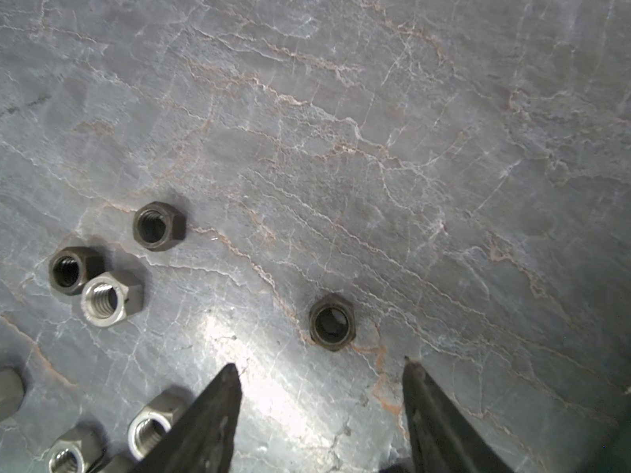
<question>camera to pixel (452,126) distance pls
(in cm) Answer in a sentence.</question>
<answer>The camera is 12.5 centimeters from pixel (452,126).</answer>
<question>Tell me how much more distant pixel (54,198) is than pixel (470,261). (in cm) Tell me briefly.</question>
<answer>About 2.4 centimeters.</answer>
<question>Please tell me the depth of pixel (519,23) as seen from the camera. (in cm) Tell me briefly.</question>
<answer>12.3 centimeters from the camera.</answer>
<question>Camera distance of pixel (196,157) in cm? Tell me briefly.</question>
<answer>Approximately 13.9 centimeters.</answer>
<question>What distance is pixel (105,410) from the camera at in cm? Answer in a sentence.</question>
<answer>Its depth is about 14.2 centimeters.</answer>
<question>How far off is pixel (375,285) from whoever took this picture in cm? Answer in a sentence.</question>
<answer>The camera is 12.8 centimeters from pixel (375,285).</answer>
